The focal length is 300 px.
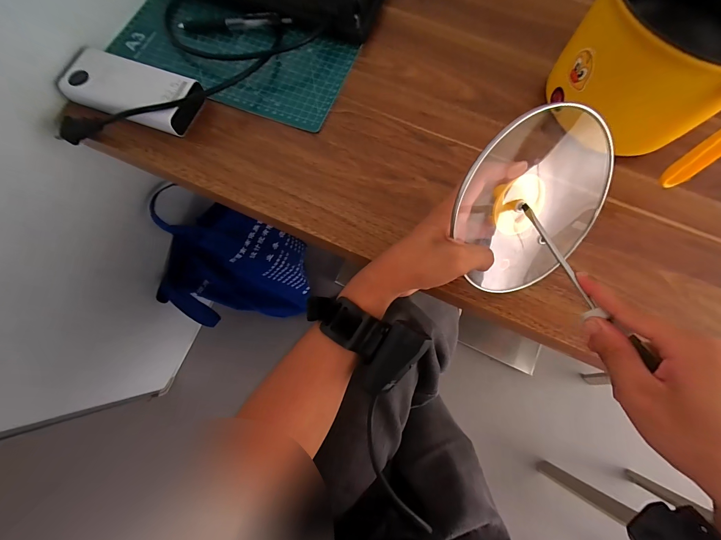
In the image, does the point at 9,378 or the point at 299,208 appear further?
the point at 9,378

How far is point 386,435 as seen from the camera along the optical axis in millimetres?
364

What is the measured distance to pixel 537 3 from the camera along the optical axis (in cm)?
41.3

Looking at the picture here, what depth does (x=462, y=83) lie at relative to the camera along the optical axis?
38.3 cm

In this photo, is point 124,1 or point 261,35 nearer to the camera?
point 261,35

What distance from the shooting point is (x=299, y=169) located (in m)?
0.346

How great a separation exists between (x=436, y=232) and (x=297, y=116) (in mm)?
235

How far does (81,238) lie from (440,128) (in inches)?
24.17

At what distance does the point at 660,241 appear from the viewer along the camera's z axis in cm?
32.8

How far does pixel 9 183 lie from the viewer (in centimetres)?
33.1

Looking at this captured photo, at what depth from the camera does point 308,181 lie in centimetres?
34.3

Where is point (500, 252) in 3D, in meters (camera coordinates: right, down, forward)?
(0.136, -0.017, 0.295)

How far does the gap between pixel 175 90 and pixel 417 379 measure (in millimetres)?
455

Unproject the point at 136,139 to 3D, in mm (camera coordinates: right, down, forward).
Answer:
(-264, -155, 359)

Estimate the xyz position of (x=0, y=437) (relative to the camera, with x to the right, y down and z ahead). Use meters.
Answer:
(-0.601, 0.280, 0.506)

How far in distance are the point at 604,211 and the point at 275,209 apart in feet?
1.193

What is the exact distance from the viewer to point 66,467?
28.34 inches

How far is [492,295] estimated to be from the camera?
1.006 ft

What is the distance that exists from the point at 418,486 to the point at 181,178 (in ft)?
1.533

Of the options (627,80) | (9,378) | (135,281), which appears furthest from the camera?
(135,281)

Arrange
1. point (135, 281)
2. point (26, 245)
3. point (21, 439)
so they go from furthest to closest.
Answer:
point (135, 281)
point (21, 439)
point (26, 245)

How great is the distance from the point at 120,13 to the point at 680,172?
2.615 feet

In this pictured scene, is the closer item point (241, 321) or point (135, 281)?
point (135, 281)
